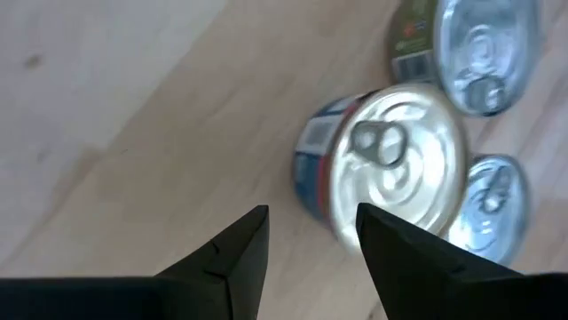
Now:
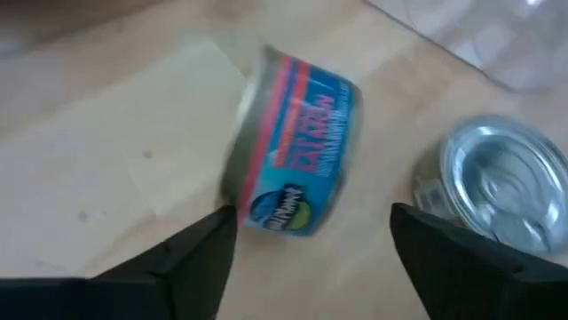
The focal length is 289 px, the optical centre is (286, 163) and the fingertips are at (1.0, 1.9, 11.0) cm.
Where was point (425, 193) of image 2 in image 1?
[406, 61]
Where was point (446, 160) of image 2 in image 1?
[436, 21]
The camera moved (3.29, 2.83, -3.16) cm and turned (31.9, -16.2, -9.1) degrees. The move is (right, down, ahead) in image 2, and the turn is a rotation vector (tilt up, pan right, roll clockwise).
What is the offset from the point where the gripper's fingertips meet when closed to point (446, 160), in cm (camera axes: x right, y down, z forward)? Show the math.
Match in image 1: (436, 21)
Lens distortion: small
Without the rotation = (436, 21) rotated by (-31.9, 16.2, 9.1) degrees = (551, 217)
Disparity in x = 551 - 446 = 105 px
Pixels from centre = 551 - 286 = 265 px
Depth = (focal length · move right - pixels from centre · move ahead) / disparity = (289 · 3.29 - 265 · (-3.16)) / 105 = (950.81 - (-837.4)) / 105 = 1788.21 / 105 = 17.0 cm
Right of the camera = (x - centre x) · depth / focal length = (446 - 286) · 17.0 / 289 = 9.4 cm
Down from the camera = (y - centre y) · depth / focal length = (160 - 163) · 17.0 / 289 = -0.2 cm
From the fingertips = (right, down, depth) - fingertips = (9.4, -0.2, 17.0) - (1.0, 1.9, 11.0) = (8.4, -2.1, 6.0) cm
Between the fingers? no
